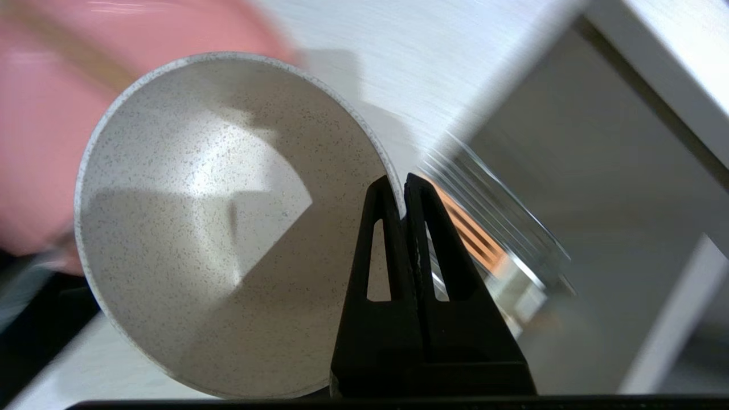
[request] What's the distance between the cream-white bowl at [228, 222] and point [634, 77]?
[reply] approx. 46.3cm
[request] Camera-to-point [202, 90] range?
[reply] approx. 15.3cm
[request] What's nearer the camera in this picture, the cream-white bowl at [228, 222] or point [95, 48]?
[reply] the cream-white bowl at [228, 222]
[request] Less than 90cm from the camera: is that where point [634, 77] is? True or false?
[reply] true
[request] Checking: how far is point [177, 107] from my camera right now?
[reply] approx. 15.7cm
[request] Please report the distance between the lens and point [114, 386].
[reply] approx. 23.2cm
